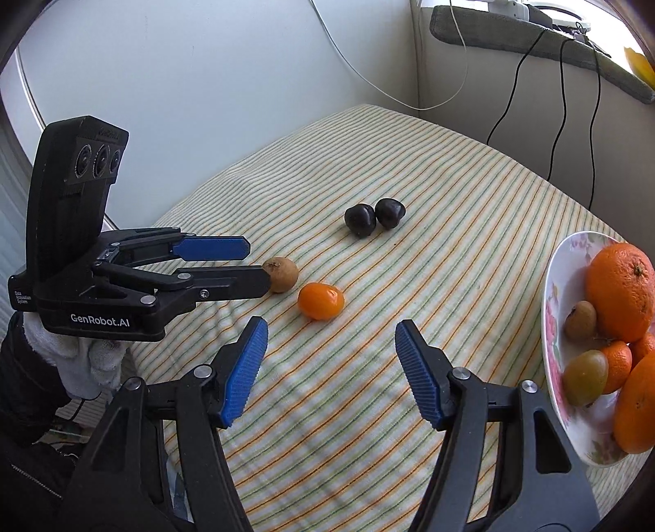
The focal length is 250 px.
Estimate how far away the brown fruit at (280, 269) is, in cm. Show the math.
True span: about 2.5 cm
Edges: (277, 256), (287, 291)
Span in the image = sqrt((287 - 277)^2 + (291 - 256)^2) = 36 px
Distance from the camera = focal length * true span / span in the image = 250 * 2.5 / 36 = 17.4 cm
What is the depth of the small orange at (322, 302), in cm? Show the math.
True span: about 2.9 cm
Edges: (298, 297), (343, 307)
Span in the image = sqrt((343 - 298)^2 + (307 - 297)^2) = 46 px
Distance from the camera = focal length * true span / span in the image = 250 * 2.9 / 46 = 15.8 cm
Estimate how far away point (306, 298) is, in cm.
15.6
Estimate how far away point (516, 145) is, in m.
0.32
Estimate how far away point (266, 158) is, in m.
0.31
